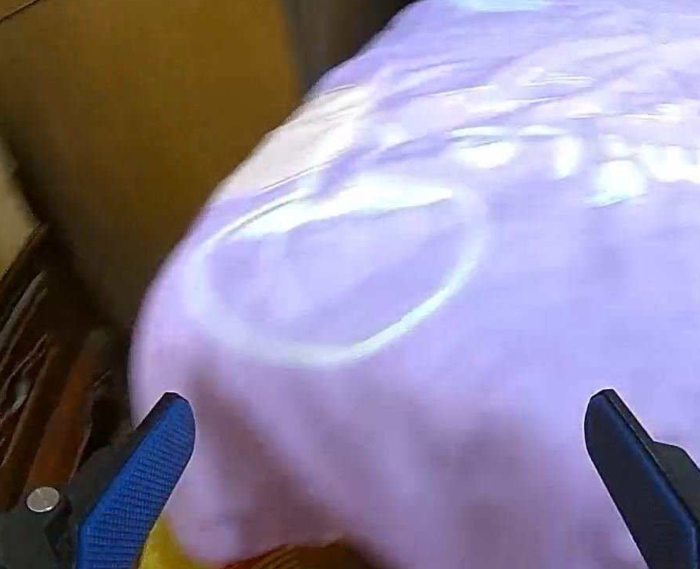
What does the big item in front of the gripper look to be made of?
It looks like thin, shiny, flexible plastic.
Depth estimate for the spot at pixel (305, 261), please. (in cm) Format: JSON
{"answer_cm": 24.8}
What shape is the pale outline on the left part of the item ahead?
A rough oval loop.
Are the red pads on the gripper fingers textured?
The pads are blue, not red.
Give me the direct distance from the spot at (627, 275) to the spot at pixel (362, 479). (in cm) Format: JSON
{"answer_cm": 15.5}
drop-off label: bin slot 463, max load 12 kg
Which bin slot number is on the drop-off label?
The label gives bin slot 463.
